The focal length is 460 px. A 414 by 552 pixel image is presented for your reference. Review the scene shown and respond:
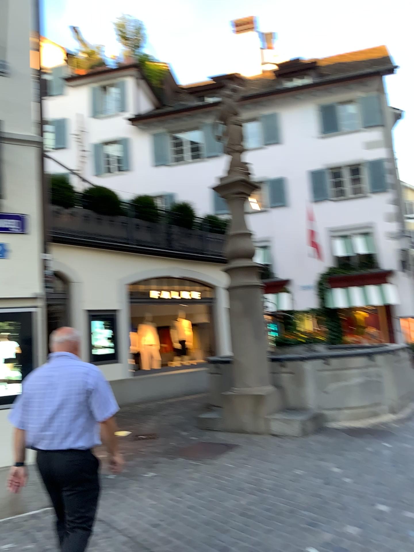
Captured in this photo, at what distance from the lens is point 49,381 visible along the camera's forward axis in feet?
9.00

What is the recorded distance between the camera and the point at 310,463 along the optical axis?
4.77 meters

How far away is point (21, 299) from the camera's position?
179 inches

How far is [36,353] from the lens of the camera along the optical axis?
469cm

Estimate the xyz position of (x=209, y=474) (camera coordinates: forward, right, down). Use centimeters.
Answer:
(463, 3, 207)

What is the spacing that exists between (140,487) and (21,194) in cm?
317

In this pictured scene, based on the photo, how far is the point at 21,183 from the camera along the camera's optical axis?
472cm

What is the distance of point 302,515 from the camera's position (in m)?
3.67

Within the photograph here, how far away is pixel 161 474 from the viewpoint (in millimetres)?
4715

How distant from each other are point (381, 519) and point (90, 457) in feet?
7.64

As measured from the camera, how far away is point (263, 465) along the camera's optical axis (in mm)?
4805

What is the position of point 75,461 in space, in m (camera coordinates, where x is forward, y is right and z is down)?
(2.69, -0.77, 1.13)

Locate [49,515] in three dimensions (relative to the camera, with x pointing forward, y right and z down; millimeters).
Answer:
(4023, -1376, 2157)

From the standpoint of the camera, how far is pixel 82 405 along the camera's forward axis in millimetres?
2779
